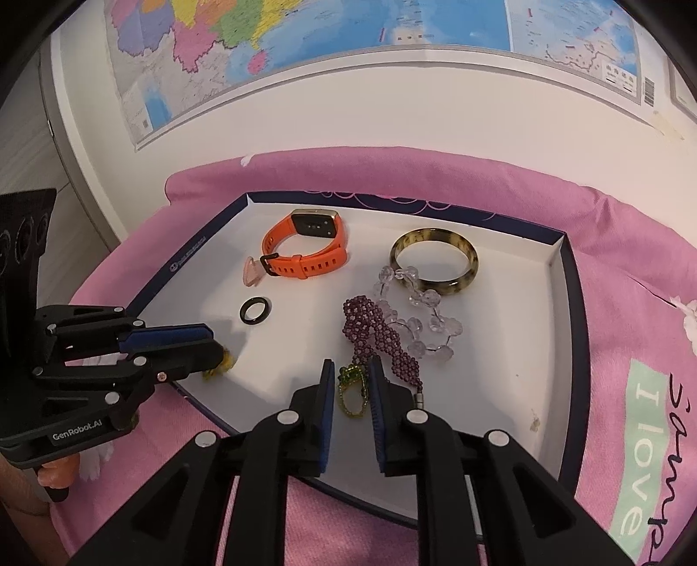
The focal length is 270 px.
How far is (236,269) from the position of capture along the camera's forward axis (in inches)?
8.36

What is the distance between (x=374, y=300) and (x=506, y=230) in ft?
0.356

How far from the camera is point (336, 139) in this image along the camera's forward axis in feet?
0.874

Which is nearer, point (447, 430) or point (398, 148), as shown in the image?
point (447, 430)

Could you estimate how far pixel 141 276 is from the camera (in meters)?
0.252

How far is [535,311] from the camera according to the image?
0.454ft

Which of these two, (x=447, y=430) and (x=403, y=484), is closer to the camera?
(x=447, y=430)

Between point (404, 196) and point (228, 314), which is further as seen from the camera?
point (404, 196)

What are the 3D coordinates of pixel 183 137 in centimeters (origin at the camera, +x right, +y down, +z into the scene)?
(-31.1, -30.6, 35.7)

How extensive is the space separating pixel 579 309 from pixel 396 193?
0.675 ft

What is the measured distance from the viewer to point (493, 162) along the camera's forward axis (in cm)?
19.9

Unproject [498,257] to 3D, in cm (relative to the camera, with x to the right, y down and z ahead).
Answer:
(10.8, -3.2, 17.1)

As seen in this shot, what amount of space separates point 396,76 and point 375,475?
0.304 metres

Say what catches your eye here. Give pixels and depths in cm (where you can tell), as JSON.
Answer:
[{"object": "tray", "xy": [500, 405], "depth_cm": 11.0}, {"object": "green charm", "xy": [352, 388], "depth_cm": 13.1}, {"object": "wall map", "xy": [304, 39]}]

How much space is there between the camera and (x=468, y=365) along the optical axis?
0.128 meters

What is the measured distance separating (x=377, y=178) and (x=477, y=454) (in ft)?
0.850

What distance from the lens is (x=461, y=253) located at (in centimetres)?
18.1

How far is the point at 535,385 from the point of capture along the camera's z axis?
0.111 metres
